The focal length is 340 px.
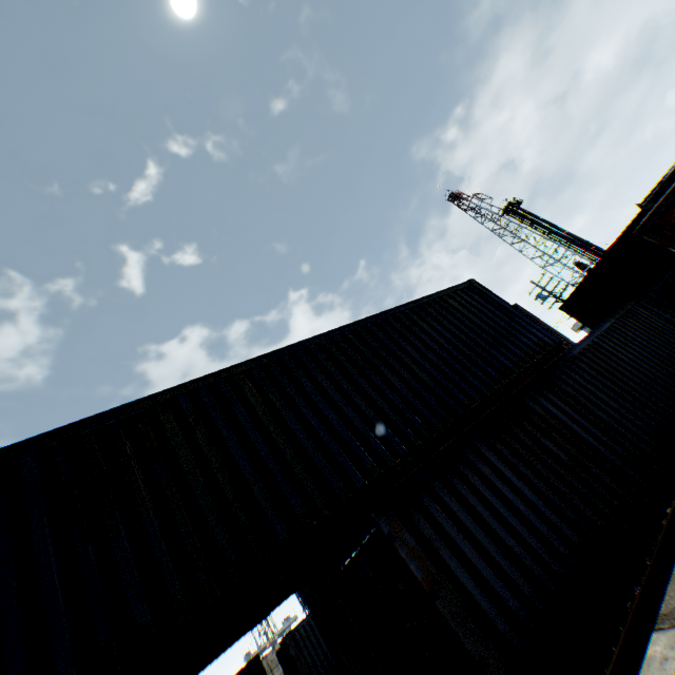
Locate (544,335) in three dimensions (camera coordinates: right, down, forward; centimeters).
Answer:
(509, -4, 828)

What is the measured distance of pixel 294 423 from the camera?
5.09 meters

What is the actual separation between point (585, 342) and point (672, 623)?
615cm

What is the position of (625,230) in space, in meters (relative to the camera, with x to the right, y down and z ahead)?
(15.66, -5.81, 18.33)

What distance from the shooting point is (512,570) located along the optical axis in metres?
4.29

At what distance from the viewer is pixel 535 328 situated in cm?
841

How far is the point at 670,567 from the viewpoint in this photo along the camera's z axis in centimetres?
469

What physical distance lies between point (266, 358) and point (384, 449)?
2.50 m

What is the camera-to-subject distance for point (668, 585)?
447cm

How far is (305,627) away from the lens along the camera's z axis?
17438 millimetres

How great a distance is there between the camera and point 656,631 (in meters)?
4.01

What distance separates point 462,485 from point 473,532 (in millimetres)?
624

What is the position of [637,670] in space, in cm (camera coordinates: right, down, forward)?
(334, 370, 375)

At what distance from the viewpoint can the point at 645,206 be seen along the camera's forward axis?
686cm

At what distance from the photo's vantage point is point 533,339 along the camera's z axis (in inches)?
319

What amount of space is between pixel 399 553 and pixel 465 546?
3.13 ft
